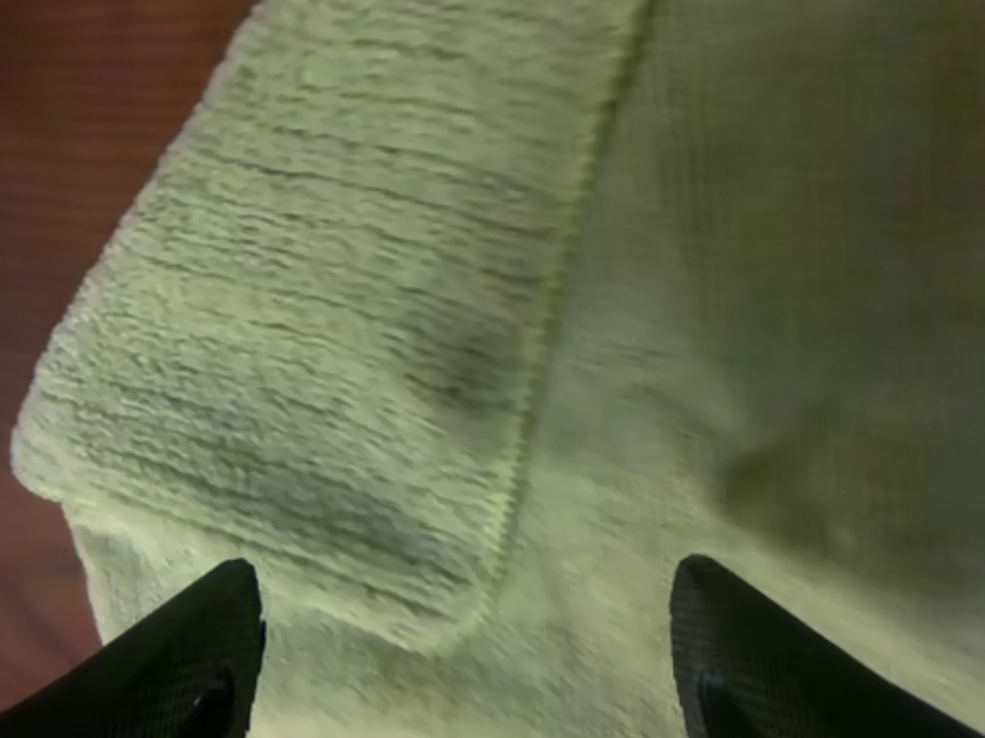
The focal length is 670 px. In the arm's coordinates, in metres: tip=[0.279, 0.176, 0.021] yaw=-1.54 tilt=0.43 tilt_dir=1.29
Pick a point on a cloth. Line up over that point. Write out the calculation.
Cloth: pixel (772, 308)
Spot straight below the gripper: (527, 506)
Offset right in the picture ~ 0.036 m
Offset up in the picture ~ 0.041 m
Picture right, in the arm's axes = (cos(yaw), sin(yaw)) = (cos(-1.54), sin(-1.54)) = (0.031, -1.000)
Picture up, in the arm's axes = (-sin(yaw), cos(yaw)) = (1.000, 0.031)
Move = offset right * picture right + offset up * picture up = 0.036 * (0.031, -1.000) + 0.041 * (1.000, 0.031) = (0.042, -0.035) m
New position = tip + move = (0.279, 0.176) + (0.042, -0.035) = (0.321, 0.141) m
Distance to move = sqrt(0.042**2 + (-0.035)**2) = 0.055 m
Lined up before moving (within 0.02 m)? 0.055 >= 0.02, so no
